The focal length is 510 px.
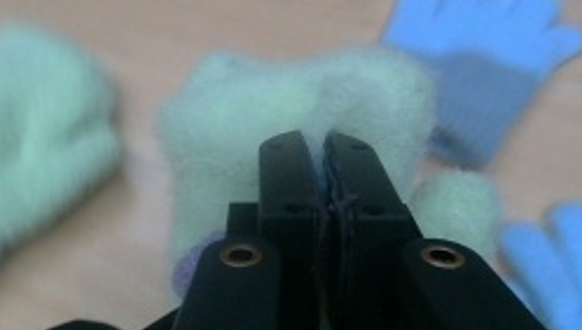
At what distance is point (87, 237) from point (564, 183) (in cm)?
18.4

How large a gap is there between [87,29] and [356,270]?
8.30 inches

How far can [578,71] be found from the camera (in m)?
0.25

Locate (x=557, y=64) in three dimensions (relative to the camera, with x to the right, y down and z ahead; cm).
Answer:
(12.2, -4.6, 24.0)

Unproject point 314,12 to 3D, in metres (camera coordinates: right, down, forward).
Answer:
(0.011, -0.077, 0.257)

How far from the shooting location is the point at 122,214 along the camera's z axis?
7.17 inches

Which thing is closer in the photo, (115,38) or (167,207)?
(167,207)

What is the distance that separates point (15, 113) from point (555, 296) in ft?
0.63

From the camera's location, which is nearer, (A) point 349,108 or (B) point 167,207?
(A) point 349,108

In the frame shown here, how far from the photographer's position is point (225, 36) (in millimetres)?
240

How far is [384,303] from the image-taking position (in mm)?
73

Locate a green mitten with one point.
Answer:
(293, 125)

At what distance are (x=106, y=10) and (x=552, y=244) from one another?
0.22 m

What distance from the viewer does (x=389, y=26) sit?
247mm

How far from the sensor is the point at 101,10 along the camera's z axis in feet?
0.80

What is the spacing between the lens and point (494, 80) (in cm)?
21.9

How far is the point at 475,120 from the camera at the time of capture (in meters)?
0.20

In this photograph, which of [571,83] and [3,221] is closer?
[3,221]
